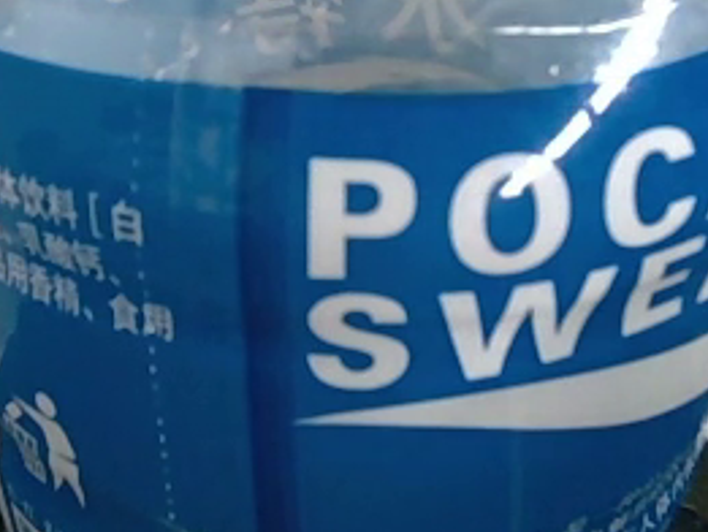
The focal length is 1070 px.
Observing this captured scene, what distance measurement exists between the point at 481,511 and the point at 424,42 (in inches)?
1.10

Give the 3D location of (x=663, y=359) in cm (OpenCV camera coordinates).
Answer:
(1.8, 0.5, 6.4)

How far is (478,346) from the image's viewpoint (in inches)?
2.23

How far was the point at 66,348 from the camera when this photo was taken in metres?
0.061

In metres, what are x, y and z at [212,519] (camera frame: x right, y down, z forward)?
(-0.008, 0.015, 0.063)

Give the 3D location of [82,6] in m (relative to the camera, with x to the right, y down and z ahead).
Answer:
(-0.014, -0.014, 0.055)

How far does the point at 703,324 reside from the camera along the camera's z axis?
0.212 feet

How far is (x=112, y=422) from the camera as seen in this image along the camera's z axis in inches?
2.44

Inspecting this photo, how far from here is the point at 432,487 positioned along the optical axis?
61 mm

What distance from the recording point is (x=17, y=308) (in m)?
0.062

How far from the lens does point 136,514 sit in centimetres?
6.6

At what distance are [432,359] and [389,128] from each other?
0.013 m

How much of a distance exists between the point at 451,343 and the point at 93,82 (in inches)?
0.90

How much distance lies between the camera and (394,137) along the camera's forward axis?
51 millimetres

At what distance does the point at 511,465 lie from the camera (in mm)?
62
